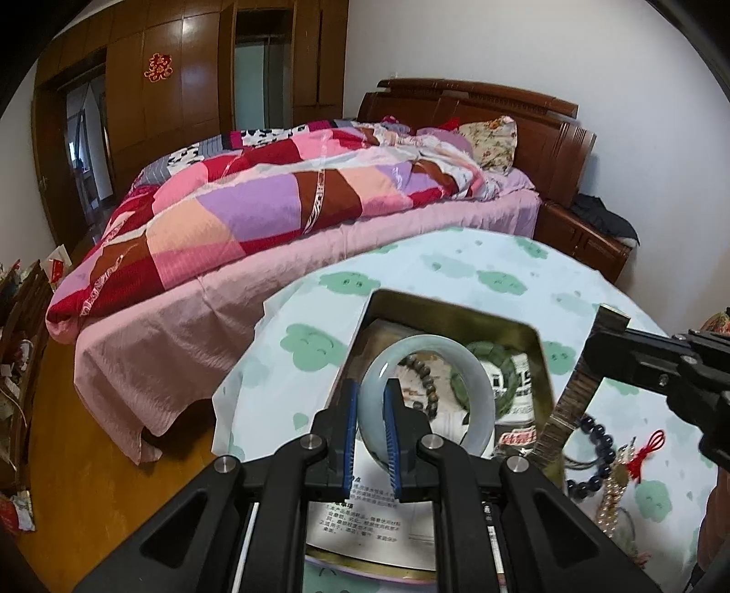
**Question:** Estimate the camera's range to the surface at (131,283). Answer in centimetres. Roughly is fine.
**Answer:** 45 centimetres

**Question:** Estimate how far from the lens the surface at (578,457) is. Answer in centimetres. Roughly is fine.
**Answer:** 16 centimetres

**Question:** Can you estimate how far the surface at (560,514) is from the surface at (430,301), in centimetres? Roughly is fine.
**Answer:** 19 centimetres

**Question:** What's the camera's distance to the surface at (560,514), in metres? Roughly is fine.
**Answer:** 0.04 metres

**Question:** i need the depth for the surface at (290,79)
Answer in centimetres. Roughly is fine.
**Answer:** 205 centimetres

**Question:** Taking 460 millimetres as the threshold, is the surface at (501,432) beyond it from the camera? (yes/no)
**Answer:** No

